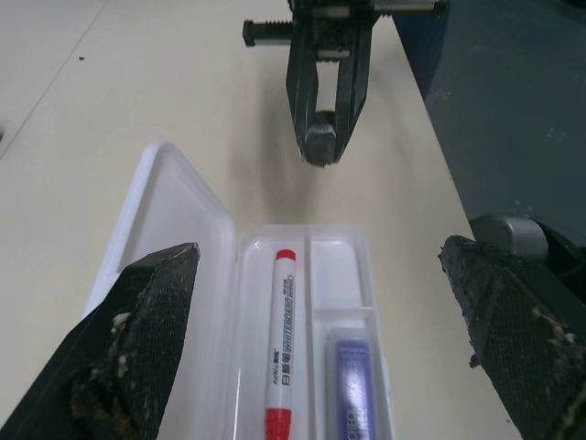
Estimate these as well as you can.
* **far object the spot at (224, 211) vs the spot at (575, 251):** The spot at (575, 251).
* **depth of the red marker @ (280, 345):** 202 mm.
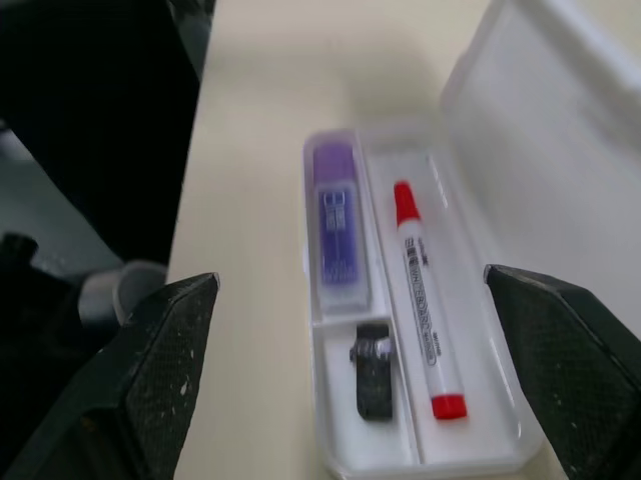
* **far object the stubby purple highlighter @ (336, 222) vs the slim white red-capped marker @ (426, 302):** The stubby purple highlighter.
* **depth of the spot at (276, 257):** 216 mm.
